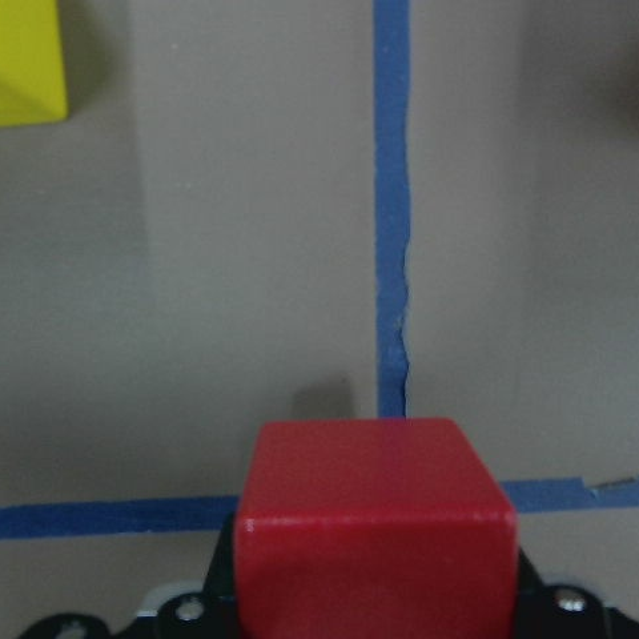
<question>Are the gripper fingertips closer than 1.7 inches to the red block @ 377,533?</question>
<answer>nope</answer>
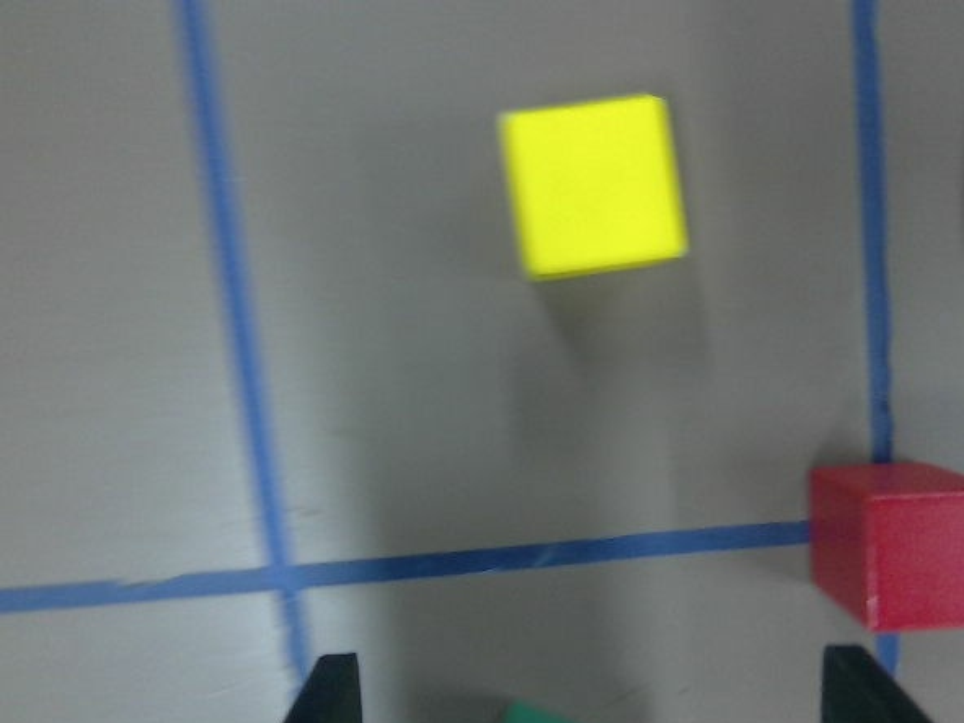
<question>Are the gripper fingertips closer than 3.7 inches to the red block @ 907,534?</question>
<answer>nope</answer>
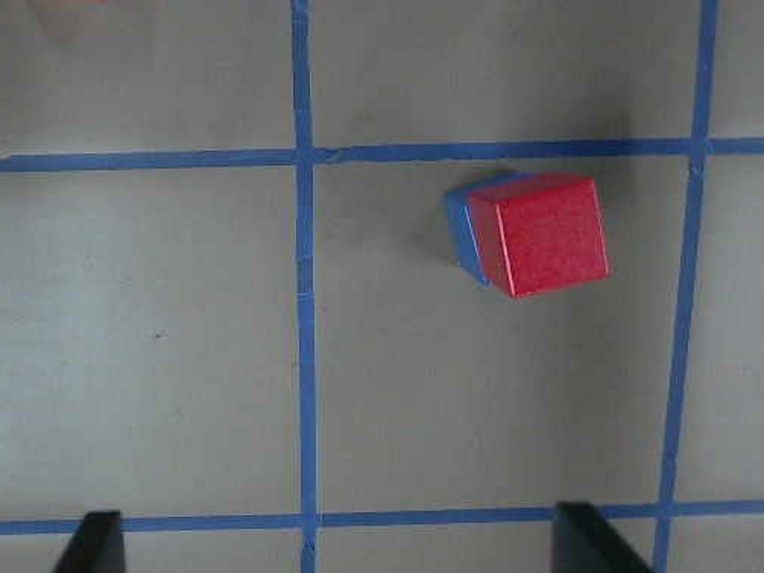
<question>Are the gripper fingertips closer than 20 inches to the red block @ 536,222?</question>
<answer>yep</answer>
